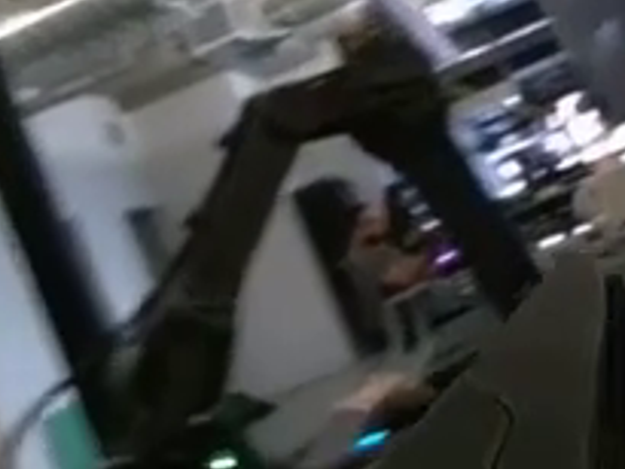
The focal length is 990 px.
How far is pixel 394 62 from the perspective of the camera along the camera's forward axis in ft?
2.37

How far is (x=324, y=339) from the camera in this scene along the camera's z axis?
200.76 inches

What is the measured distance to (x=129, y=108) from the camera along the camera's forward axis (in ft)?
18.48

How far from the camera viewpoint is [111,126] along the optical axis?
558.1 cm

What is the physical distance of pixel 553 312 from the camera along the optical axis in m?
0.09

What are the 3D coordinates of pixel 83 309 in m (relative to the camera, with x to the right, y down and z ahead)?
(-0.166, 0.054, 0.813)

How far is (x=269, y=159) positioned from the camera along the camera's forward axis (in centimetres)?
68.8

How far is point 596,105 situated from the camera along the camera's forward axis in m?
1.44

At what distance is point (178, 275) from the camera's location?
653 mm

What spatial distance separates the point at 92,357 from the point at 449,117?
1.059ft

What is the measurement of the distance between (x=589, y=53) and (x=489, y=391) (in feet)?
4.55

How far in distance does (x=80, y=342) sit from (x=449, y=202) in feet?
0.98

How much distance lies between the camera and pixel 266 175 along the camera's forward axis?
68.6cm

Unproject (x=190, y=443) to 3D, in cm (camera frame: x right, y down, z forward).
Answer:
(-6.7, 12.1, 62.5)

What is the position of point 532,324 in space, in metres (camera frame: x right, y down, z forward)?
(0.019, 0.008, 0.085)
